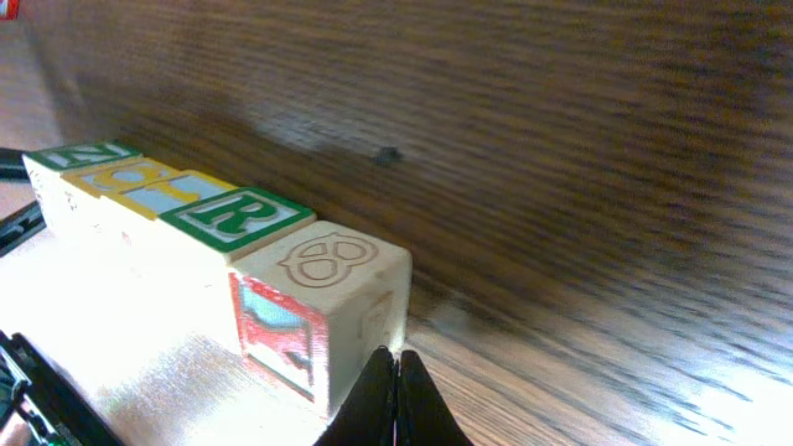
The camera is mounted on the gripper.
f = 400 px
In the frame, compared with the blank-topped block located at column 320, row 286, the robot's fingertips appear lower.
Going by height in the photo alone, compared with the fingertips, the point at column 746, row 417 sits lower.
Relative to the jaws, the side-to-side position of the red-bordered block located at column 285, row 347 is 2.3 cm to the left.
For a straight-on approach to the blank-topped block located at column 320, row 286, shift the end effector 1.5 cm to the left and 2.4 cm up.
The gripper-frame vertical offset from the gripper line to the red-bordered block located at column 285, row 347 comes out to 1.0 cm up.
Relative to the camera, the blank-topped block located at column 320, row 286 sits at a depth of 8.4 cm.
